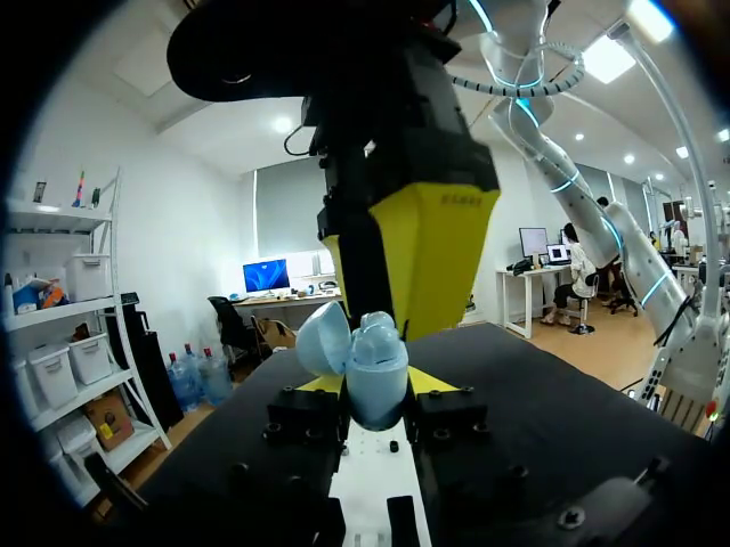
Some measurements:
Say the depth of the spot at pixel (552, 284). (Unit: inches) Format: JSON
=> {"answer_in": 97.1}
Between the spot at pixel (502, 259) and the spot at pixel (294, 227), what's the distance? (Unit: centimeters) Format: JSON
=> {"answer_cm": 254.2}
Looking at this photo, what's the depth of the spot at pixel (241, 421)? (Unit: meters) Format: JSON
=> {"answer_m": 0.303}
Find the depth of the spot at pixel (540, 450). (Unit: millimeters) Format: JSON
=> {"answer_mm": 170}
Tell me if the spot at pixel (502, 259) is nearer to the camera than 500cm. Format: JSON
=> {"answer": true}
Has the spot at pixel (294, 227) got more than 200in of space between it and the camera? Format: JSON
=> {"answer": false}
